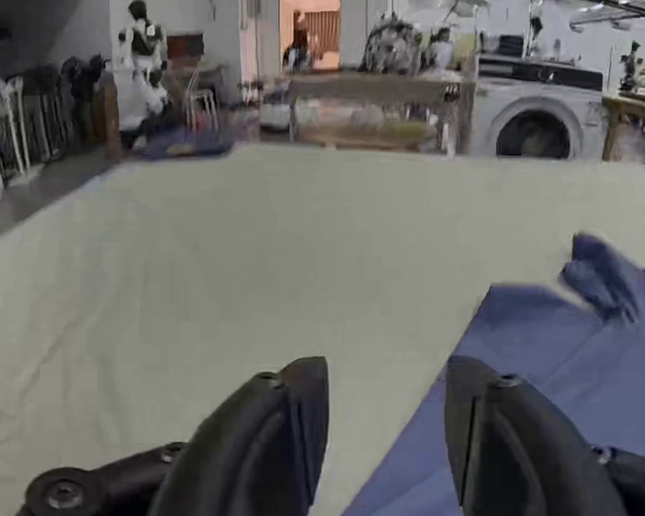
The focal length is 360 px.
(1) Camera-to-surface at (275, 177) range?
a) 56.4 cm b) 79.3 cm
Solution: b) 79.3 cm
(2) Camera-to-surface at (509, 129) range?
a) 209.9 cm b) 548.2 cm c) 339.2 cm d) 129.9 cm
Solution: d) 129.9 cm
(3) Camera-to-surface at (586, 194) range?
a) 32.1 cm b) 64.3 cm
Solution: b) 64.3 cm
(4) Camera-to-surface at (554, 221) range?
a) 38.2 cm b) 118.6 cm c) 81.3 cm d) 55.7 cm
Solution: d) 55.7 cm
(5) Camera-to-surface at (559, 225) range?
a) 12.1 cm b) 54.3 cm c) 25.6 cm
Solution: b) 54.3 cm
